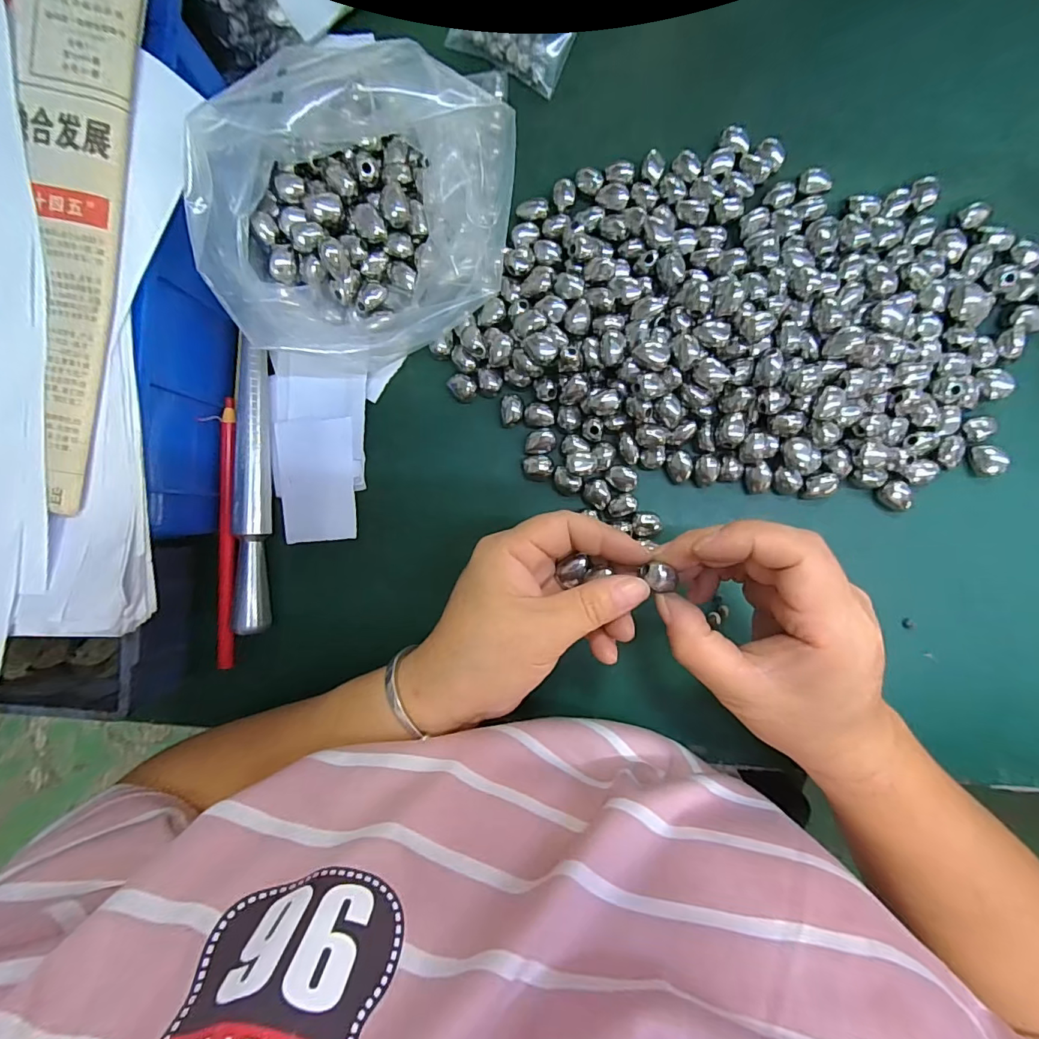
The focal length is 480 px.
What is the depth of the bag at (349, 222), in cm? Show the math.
Edges: (183, 201), (512, 201)
Physical span across the line of sight ≈ 17.5 cm
Span in pixels = 512 - 183 = 329 px
Depth = focal length × physical span / span in pixels = 480 × 17.5 / 329 = 25.5 cm
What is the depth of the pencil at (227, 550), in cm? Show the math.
Edges: (229, 397), (225, 670)
Physical span across the line of sight ≈ 17.0 cm
Span in pixels = √((229 - 225)² + (670 - 397)²) = 273 px
Depth = focal length × physical span / span in pixels = 480 × 17.0 / 273 = 29.9 cm
